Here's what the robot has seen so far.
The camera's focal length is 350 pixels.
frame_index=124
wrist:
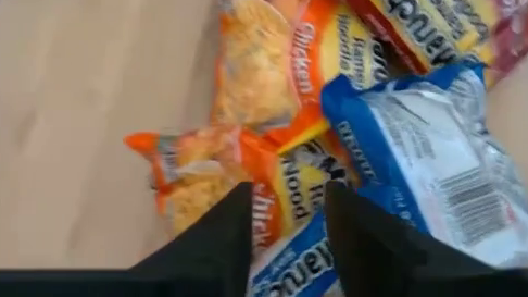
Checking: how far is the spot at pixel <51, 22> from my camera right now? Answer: 8.9 inches
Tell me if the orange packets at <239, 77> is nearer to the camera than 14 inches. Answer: yes
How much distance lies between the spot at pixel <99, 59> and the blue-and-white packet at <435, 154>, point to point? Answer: 8.0 inches
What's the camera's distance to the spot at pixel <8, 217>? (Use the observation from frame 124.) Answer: 8.1 inches
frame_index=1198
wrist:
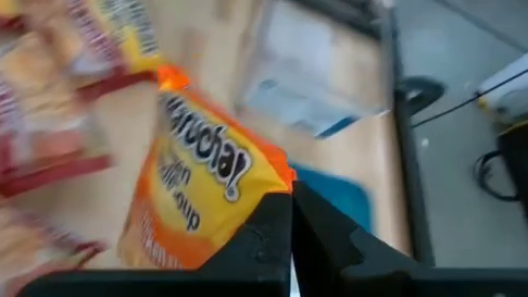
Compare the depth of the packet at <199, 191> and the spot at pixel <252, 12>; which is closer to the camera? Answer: the packet at <199, 191>
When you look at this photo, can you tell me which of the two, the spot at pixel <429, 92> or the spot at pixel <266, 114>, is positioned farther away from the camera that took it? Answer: the spot at pixel <429, 92>
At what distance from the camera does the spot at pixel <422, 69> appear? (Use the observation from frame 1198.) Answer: 84.5 inches
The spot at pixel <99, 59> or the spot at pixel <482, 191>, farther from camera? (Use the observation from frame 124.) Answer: the spot at pixel <99, 59>
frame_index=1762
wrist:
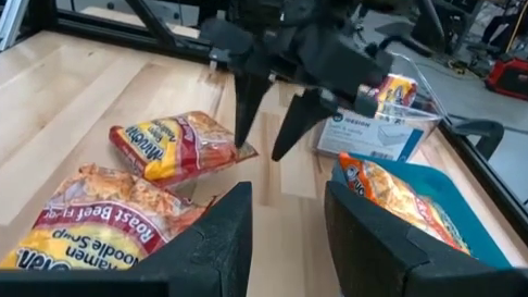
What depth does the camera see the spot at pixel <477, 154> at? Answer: 21.3 inches
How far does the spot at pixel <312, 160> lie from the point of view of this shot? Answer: 18.1 inches
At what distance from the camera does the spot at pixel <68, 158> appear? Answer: 14.2 inches
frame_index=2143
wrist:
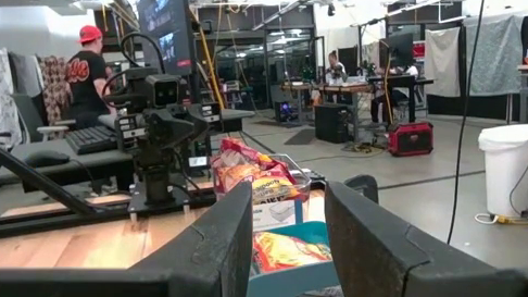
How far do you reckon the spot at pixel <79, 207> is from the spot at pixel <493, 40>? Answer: 210.9 inches
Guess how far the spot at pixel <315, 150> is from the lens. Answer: 173.2 inches
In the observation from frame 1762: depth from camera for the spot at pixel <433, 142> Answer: 22.6 inches
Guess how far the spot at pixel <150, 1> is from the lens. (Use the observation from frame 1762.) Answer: 33.5 inches
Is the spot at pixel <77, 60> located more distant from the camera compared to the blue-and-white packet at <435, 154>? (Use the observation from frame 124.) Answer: yes
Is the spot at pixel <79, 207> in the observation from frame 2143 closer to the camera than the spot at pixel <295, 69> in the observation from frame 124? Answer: no
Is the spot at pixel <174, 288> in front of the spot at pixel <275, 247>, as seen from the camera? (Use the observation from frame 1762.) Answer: yes
